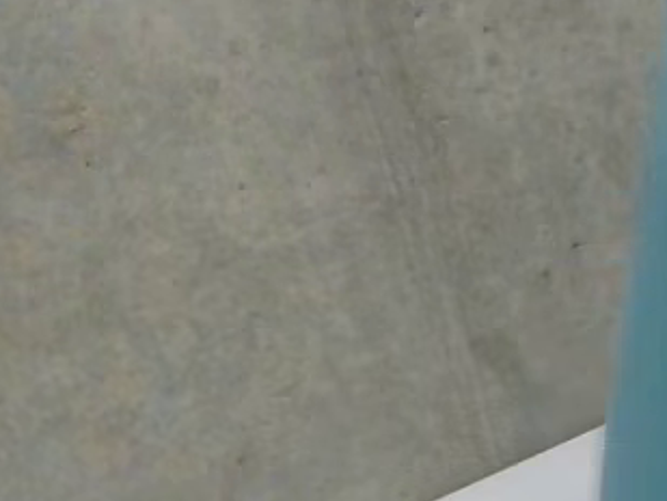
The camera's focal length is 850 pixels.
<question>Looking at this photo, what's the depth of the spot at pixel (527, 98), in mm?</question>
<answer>749 millimeters</answer>
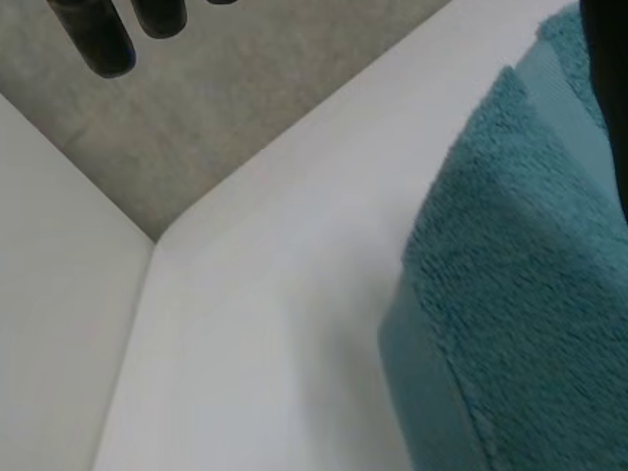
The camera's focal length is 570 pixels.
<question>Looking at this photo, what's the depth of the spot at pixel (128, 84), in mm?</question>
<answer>587 millimeters</answer>
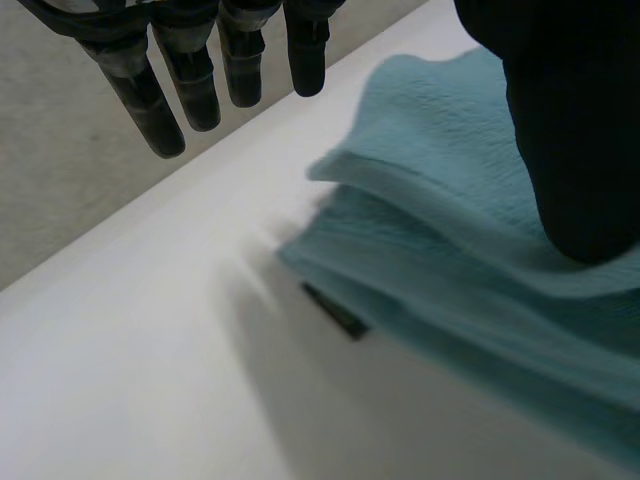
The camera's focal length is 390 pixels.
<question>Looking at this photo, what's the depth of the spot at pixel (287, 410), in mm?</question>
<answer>201 millimeters</answer>
